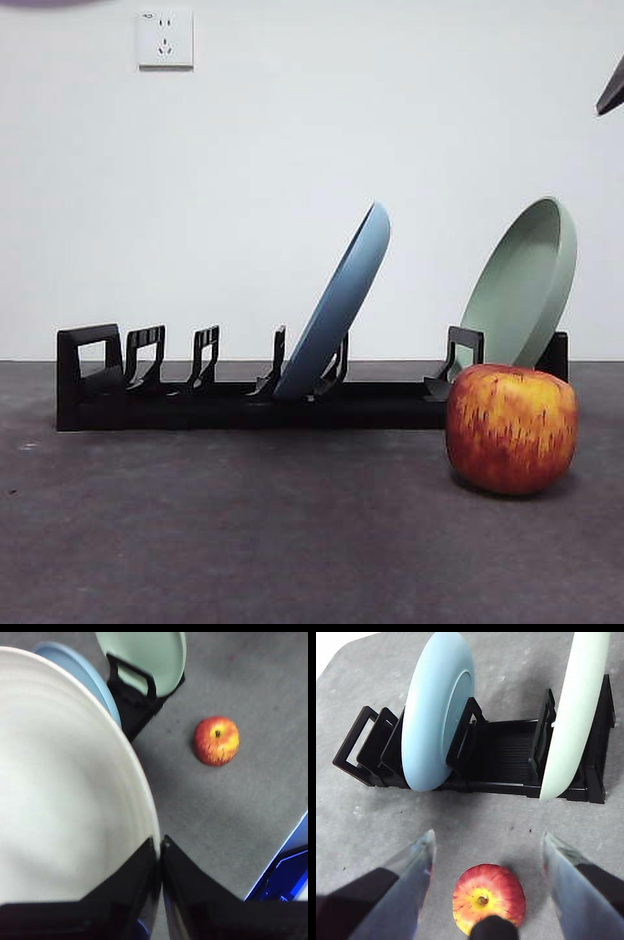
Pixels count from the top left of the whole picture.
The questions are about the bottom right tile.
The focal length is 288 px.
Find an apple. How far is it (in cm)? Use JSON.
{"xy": [490, 895], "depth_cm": 27.3}
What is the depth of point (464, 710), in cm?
38.9
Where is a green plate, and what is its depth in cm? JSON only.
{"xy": [574, 715], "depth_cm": 20.5}
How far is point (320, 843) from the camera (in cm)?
50.4
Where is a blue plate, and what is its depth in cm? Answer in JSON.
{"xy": [436, 709], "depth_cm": 28.8}
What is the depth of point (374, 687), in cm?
69.3
